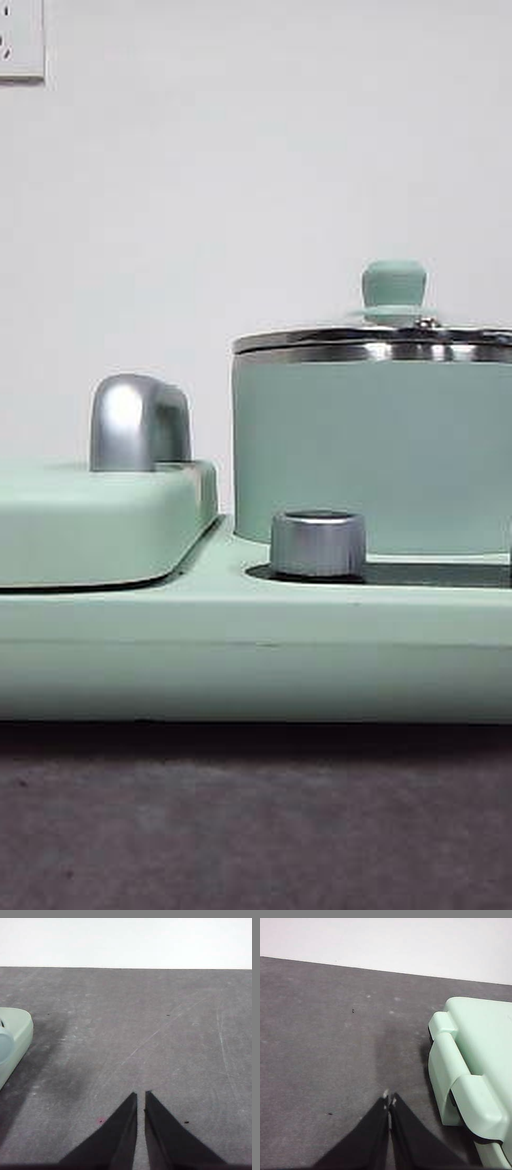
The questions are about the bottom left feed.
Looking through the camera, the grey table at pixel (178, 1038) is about 38cm away.
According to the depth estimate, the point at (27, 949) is 67cm from the camera.
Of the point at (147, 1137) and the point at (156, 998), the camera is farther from the point at (156, 998).
